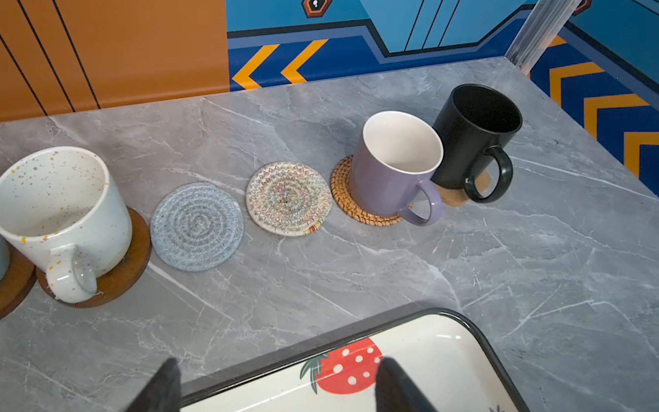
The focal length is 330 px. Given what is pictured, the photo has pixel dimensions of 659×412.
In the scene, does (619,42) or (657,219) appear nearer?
(657,219)

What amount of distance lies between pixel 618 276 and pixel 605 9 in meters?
0.426

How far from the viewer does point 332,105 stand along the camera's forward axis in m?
0.526

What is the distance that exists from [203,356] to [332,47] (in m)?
0.466

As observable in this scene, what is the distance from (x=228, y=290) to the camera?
1.108ft

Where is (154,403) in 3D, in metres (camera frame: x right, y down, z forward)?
(-0.040, 0.042, 0.072)

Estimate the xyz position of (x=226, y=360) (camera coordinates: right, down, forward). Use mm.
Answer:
(-97, 133, 304)

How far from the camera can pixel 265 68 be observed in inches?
20.67

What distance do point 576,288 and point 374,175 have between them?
0.873 feet

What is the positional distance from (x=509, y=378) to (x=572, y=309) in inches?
4.64

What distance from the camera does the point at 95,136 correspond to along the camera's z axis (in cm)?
40.2

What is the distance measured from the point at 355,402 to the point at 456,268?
185 mm

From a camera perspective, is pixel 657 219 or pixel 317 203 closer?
pixel 317 203

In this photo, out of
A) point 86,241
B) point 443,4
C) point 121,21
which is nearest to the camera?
point 86,241

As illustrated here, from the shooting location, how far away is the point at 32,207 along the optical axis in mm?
267

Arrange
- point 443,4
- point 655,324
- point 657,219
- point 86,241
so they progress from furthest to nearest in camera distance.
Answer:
point 443,4 → point 657,219 → point 655,324 → point 86,241

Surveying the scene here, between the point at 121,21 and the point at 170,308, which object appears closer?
the point at 170,308

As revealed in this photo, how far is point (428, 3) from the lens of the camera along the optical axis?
1.842 ft

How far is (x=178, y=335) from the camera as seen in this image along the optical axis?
305 mm

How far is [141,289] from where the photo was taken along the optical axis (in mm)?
317

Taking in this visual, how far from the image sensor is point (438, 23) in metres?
0.603

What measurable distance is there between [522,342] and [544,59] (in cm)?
56.3

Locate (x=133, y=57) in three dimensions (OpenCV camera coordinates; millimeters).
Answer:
(-277, -196, 423)
